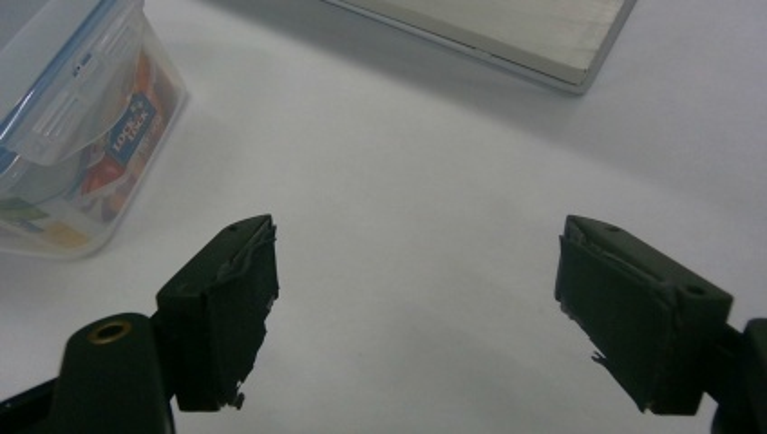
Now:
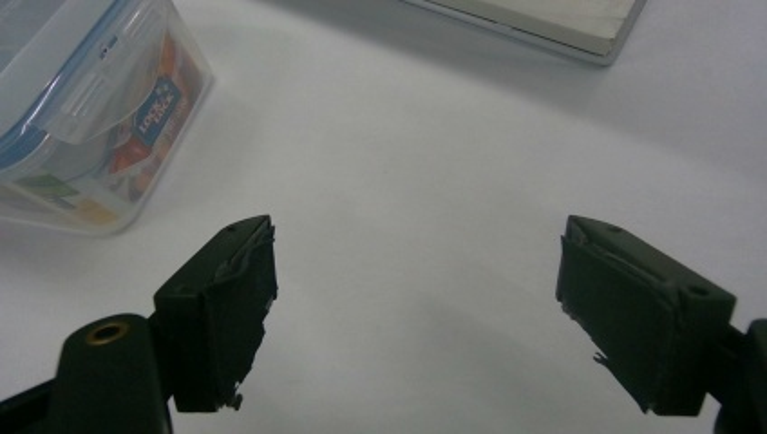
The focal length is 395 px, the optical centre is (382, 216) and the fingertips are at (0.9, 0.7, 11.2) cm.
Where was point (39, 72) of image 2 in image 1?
[9, 91]
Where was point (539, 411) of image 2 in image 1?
[530, 421]
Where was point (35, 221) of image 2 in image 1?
out of view
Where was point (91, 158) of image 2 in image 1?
[63, 179]
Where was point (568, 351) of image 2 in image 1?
[558, 361]
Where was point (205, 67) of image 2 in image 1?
[179, 84]
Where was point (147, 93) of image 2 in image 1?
[122, 110]
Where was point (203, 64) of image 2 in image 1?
[178, 80]
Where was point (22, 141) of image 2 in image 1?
out of view
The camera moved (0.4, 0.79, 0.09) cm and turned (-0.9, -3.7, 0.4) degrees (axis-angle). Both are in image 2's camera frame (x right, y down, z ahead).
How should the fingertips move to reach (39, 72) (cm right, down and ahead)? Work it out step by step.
Same point in image 1: (9, 91)
Lens distortion: small
Without the rotation = (9, 91) rotated by (0.9, 3.7, -0.4) degrees = (52, 94)
Disparity in y = 94 - 72 = 22 px
Pixels from centre = 94 - 216 = -122 px
Depth = (focal length * move down - pixels from centre * move ahead) / disparity = (395 * 0.79 - (-122) * 0.09) / 22 = (312.05 - (-10.98)) / 22 = 323.03 / 22 = 14.7 cm
Right of the camera = (x - centre x) * depth / focal length = (39 - 382) * 14.7 / 395 = -12.8 cm
Down from the camera = (y - centre y) * depth / focal length = (72 - 216) * 14.7 / 395 = -5.4 cm
Offset = (right, down, depth) - fingertips = (-12.8, -5.4, 14.7) - (0.9, 0.7, 11.2) = (-13.7, -6.1, 3.5) cm
If I closed now, would that point be between the fingertips? no
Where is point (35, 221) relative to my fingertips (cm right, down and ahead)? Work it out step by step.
Same point in image 1: out of view, so can't triangulate
Estimated depth ≈ 19.1 cm
Right of the camera ≈ -17.0 cm
Down from the camera ≈ 0.2 cm
Offset = (right, down, depth) - fingertips = (-17.0, 0.2, 19.1) - (0.9, 0.7, 11.2) = (-17.9, -0.5, 7.9) cm
If I closed now, would that point be between the fingertips? no
